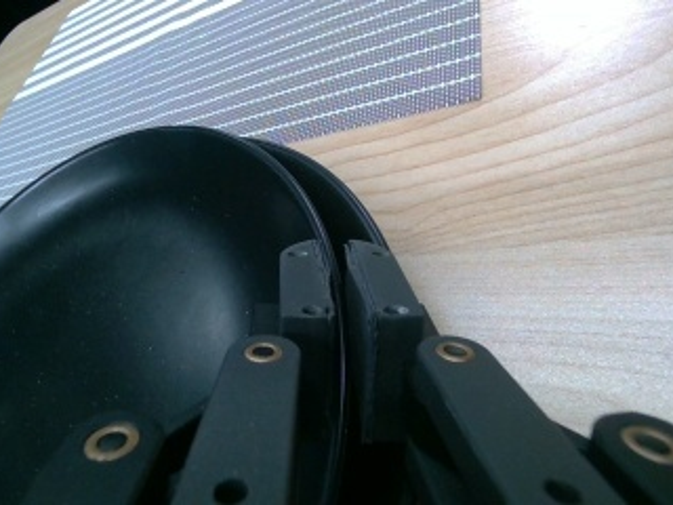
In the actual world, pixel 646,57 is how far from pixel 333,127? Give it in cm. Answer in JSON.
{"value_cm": 11.5}
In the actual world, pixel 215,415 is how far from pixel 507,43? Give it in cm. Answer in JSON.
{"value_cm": 19.0}
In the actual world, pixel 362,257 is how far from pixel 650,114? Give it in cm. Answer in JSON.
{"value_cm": 11.6}
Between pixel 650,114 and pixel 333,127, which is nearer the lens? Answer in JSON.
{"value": "pixel 650,114"}
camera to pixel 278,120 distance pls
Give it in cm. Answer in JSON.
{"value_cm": 22.9}
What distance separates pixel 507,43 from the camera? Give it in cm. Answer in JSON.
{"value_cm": 19.0}
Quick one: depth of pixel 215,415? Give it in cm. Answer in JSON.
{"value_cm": 5.4}
